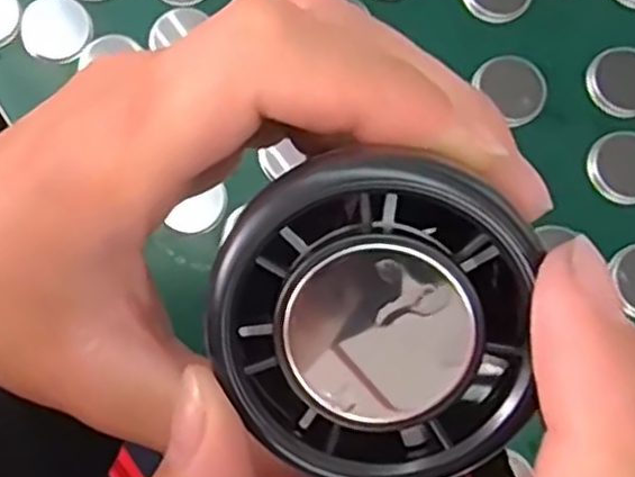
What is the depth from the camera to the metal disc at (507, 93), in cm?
33.5
